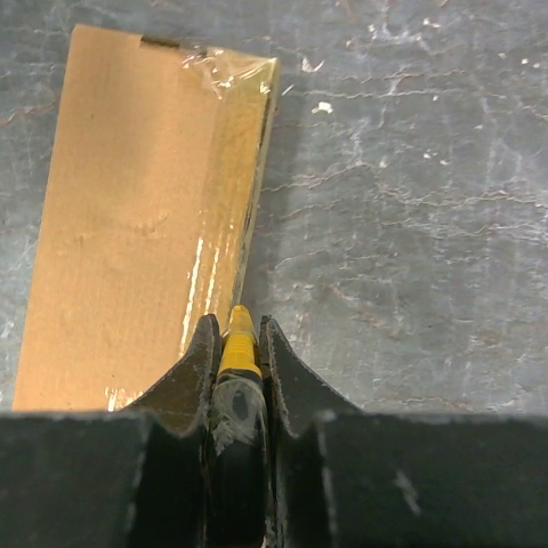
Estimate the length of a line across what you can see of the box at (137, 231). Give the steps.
Real size: about 9.4 cm
Opposite edges: (42, 216), (247, 250)
Size in pixels = sqrt((247 - 42)^2 + (250 - 216)^2) = 208 px
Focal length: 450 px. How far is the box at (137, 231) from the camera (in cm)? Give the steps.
Distance from the camera = focal length * real size / size in pixels = 450 * 9.4 / 208 = 20.3 cm
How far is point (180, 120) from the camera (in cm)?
19.8
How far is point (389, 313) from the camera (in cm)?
25.7
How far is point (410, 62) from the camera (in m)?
0.250
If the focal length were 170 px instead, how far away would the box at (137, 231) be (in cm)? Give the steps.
Distance from the camera = focal length * real size / size in pixels = 170 * 9.4 / 208 = 7.7 cm
